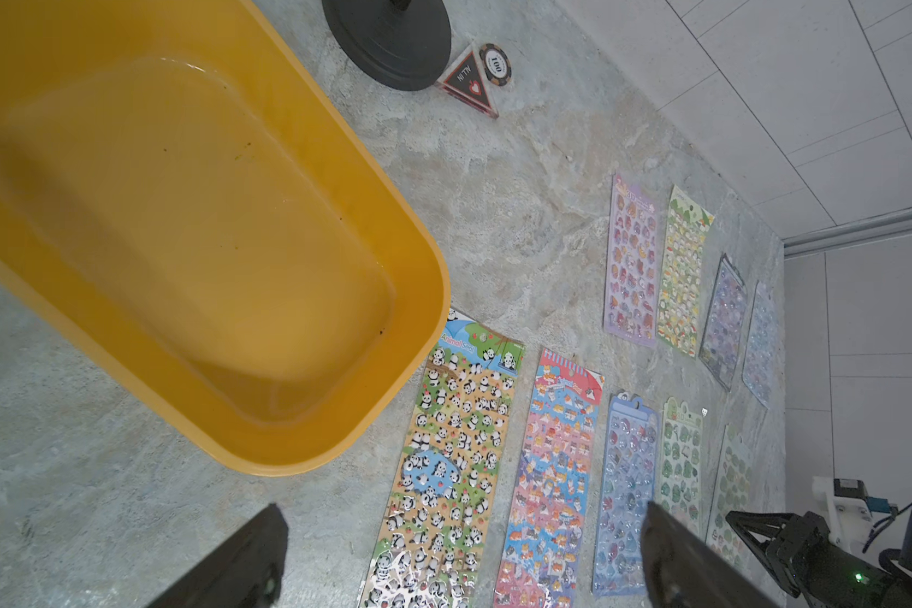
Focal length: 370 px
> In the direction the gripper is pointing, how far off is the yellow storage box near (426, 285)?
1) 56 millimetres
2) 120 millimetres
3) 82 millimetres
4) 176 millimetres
4
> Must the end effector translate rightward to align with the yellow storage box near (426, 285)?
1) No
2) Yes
1
